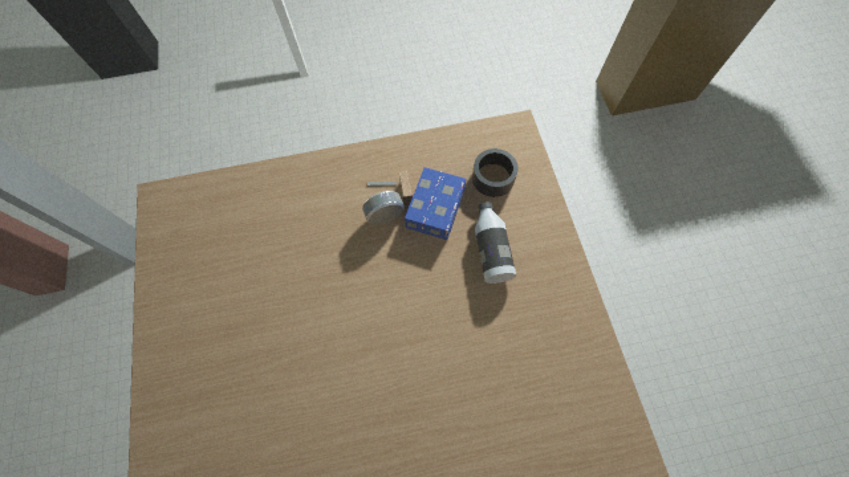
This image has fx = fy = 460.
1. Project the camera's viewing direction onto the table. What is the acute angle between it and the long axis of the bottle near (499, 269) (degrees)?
6 degrees.
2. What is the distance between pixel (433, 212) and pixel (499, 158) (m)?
0.21 meters.
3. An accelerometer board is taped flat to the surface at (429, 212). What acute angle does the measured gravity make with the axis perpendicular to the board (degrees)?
0 degrees.
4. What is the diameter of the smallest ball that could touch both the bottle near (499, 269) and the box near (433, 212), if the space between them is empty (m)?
0.04 meters.
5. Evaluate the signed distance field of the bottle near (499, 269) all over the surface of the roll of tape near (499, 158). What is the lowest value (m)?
0.04 meters.
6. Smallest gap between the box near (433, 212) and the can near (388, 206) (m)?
0.01 meters.
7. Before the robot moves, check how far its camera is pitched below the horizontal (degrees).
67 degrees.
